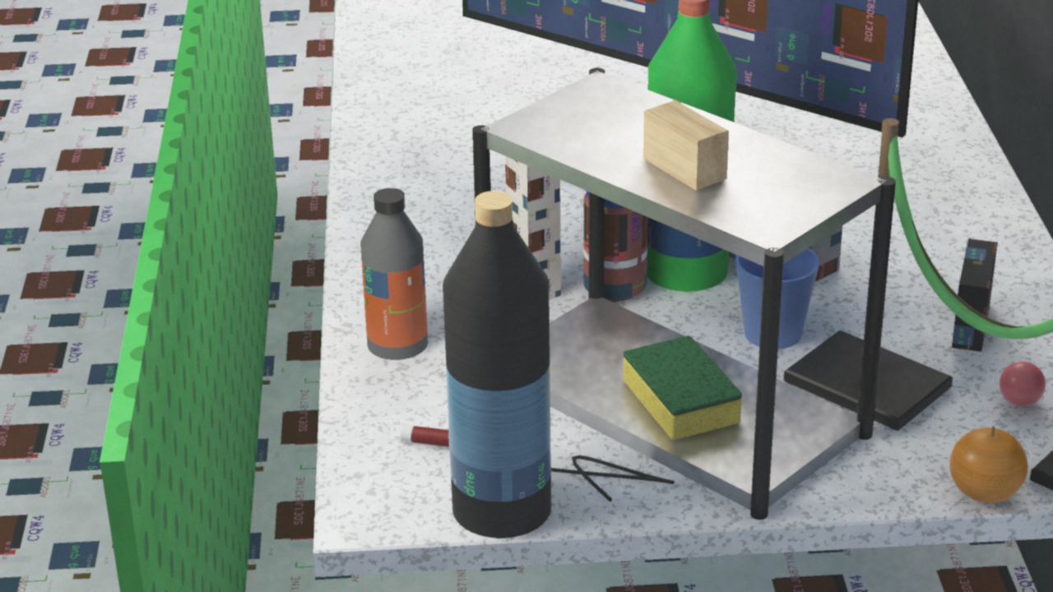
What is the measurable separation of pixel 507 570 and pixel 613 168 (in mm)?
1025

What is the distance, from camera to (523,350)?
1.67 metres

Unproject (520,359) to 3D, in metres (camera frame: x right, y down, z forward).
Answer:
(-0.005, 0.052, 1.669)

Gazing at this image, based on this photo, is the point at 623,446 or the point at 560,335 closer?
the point at 623,446

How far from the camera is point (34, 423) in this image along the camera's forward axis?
297.1 centimetres

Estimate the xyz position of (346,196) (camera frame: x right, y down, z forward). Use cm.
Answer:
(-20.2, -11.1, 228.4)

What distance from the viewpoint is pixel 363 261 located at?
6.437ft

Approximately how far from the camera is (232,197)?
2.71 meters

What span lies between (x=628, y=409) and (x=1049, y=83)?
870 millimetres

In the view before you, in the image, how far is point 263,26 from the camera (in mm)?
4150

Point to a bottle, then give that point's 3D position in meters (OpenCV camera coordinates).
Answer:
[393,280], at (-0.128, -0.015, 1.953)

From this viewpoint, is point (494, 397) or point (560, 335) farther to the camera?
point (560, 335)

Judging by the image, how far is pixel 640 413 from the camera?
188.8cm

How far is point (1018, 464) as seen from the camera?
1.76 metres

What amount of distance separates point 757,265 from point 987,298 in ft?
0.74

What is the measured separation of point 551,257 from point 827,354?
299mm

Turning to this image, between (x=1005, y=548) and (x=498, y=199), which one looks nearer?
(x=498, y=199)

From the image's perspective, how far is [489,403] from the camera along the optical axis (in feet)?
5.54
